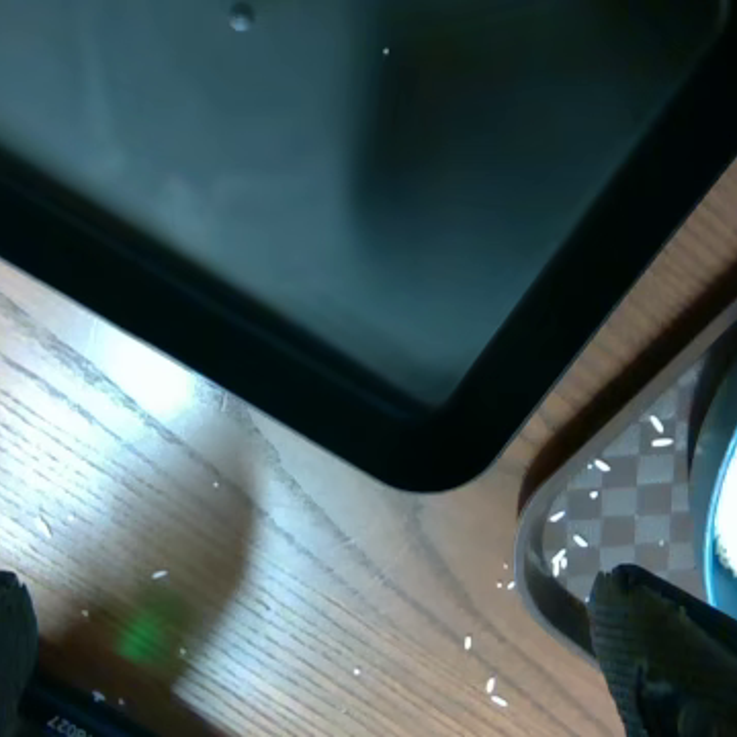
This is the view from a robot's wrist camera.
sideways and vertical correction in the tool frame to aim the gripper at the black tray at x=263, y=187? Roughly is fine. The alignment correction needed for the black tray at x=263, y=187 in the gripper's frame is 13 millimeters to the left and 30 millimeters up.
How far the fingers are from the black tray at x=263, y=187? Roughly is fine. From the end effector fingertips to the black tray at x=263, y=187 it is 154 millimeters.
